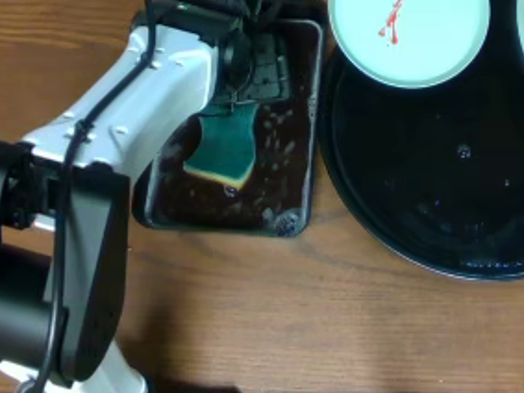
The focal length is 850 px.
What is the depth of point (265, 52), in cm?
82.8
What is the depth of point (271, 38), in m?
0.83
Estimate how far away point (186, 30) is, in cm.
63.0
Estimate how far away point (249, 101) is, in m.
0.82
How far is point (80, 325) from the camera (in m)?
0.46
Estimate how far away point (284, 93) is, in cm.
84.4
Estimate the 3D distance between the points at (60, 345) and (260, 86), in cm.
39.5
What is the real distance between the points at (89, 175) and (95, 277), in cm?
5.5
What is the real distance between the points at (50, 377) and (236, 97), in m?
0.38
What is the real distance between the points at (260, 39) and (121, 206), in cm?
38.1
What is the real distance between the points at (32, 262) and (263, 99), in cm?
36.6
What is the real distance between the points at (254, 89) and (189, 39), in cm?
21.0
